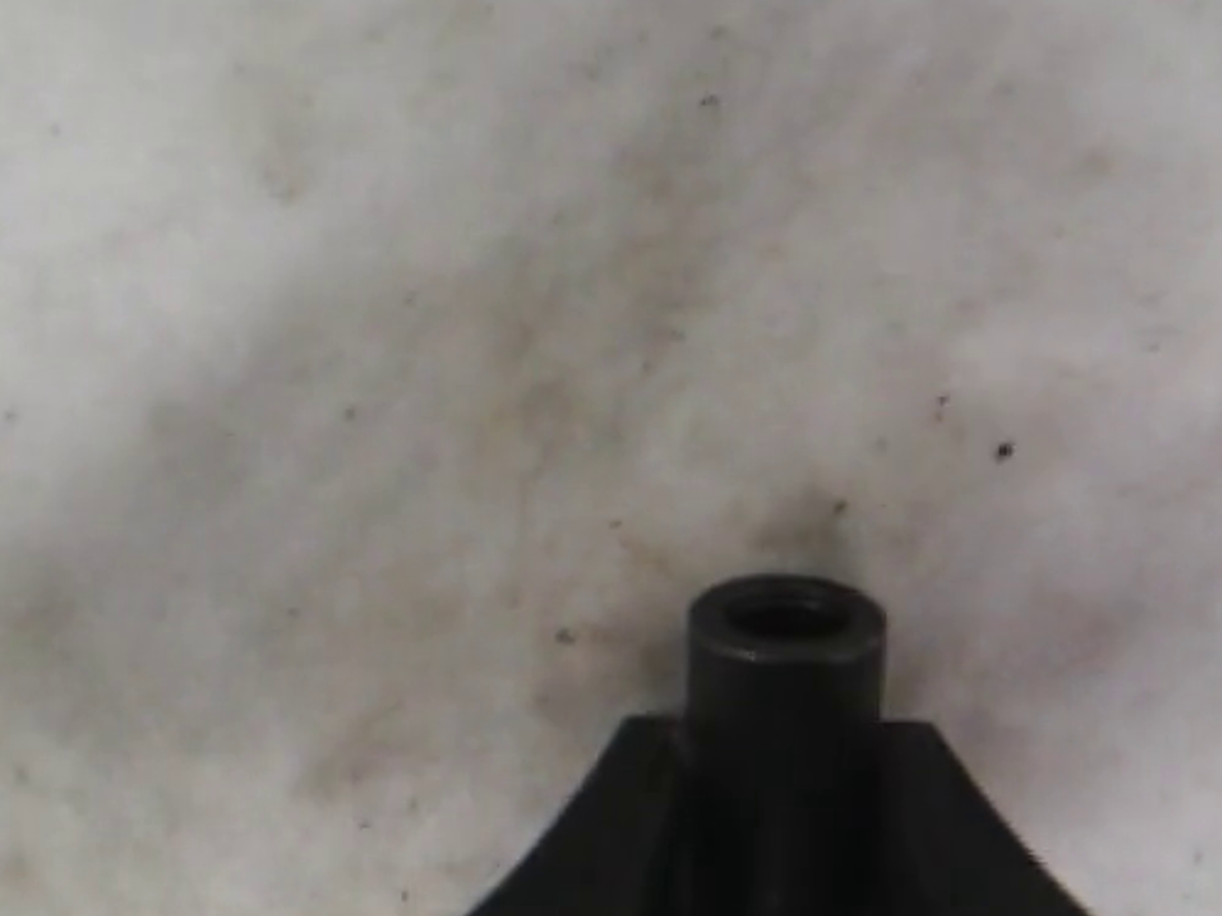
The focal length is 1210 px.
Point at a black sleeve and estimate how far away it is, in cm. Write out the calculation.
Position in the image: (784, 664)
Edges: (694, 780), (873, 786)
Span in the image = √((873 − 694)² + (786 − 780)²) = 179 px
Actual span ≈ 1.5 cm
Depth = focal length × actual span ÷ span in the image = 1210 × 1.5 ÷ 179 = 10.1 cm
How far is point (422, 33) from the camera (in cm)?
10.2
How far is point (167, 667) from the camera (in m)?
0.11
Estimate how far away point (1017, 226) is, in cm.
11.6
